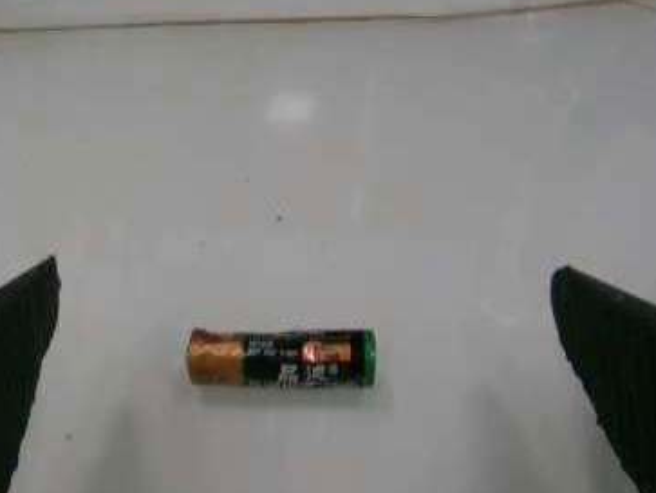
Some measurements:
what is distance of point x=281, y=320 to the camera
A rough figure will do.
0.15 m
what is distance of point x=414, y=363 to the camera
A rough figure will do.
0.14 m
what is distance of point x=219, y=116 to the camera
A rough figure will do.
0.22 m
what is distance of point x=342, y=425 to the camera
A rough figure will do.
0.13 m
